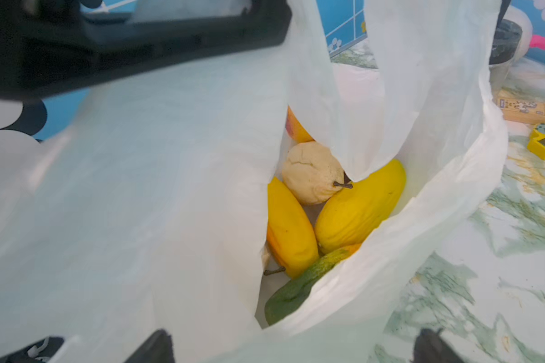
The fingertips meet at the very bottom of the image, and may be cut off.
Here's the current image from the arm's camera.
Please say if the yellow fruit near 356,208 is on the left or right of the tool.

right

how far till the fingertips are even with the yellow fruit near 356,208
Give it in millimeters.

195 millimeters

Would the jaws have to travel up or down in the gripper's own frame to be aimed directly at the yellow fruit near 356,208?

down

